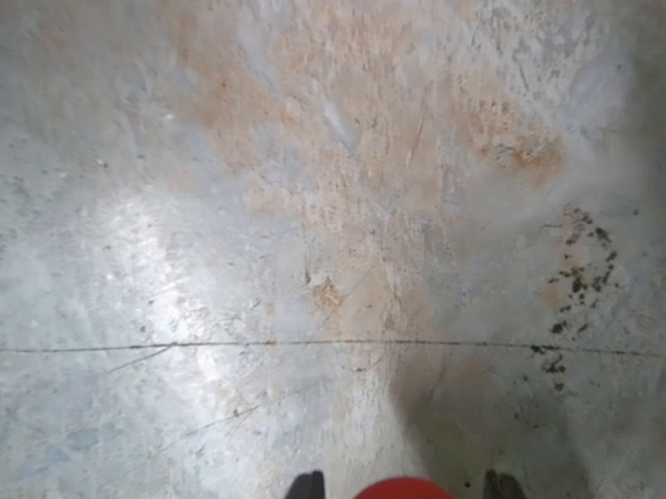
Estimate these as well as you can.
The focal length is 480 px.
Input: what depth is the spot at pixel 483,3 at
A rough figure will do.
Output: 4in
Input: Checking: how far is the spot at pixel 465,352 from my camera right now? A rough figure will do.
Output: 5in
Input: How far does the spot at pixel 72,151 lie from the point of view of this shot? A rough figure will do.
Output: 5in
